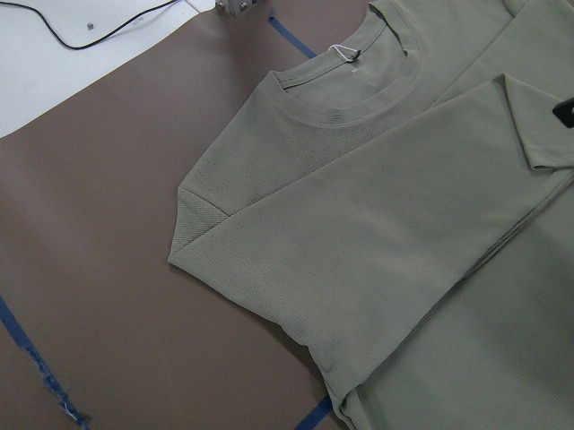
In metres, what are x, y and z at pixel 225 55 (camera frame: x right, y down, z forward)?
(-0.070, -0.183, 0.474)

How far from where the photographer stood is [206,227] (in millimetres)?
389

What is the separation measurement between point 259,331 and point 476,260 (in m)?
0.205

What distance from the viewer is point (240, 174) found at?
1.352ft

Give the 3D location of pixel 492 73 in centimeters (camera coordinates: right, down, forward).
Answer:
(23.1, -16.3, 46.8)

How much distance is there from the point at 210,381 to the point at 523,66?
47.0 cm

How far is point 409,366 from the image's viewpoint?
13.43 inches

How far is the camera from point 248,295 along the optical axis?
1.193 ft

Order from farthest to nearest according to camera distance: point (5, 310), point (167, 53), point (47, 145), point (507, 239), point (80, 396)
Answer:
point (167, 53), point (47, 145), point (507, 239), point (5, 310), point (80, 396)

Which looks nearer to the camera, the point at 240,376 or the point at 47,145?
the point at 240,376

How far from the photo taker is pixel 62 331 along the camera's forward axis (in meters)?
0.349

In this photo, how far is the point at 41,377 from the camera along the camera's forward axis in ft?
1.097

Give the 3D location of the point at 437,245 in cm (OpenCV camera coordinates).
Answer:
(13.7, 2.6, 38.3)

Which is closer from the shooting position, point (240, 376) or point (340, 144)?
point (240, 376)

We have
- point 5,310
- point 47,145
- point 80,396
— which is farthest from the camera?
point 47,145

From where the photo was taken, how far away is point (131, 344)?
0.346m

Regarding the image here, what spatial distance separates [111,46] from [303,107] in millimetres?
356

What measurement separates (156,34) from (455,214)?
50.8 cm

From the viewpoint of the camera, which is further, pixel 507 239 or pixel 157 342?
pixel 507 239

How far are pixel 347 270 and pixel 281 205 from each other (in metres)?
0.088

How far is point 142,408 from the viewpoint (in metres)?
0.327

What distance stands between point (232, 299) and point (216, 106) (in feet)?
0.688

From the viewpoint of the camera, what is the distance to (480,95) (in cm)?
45.4
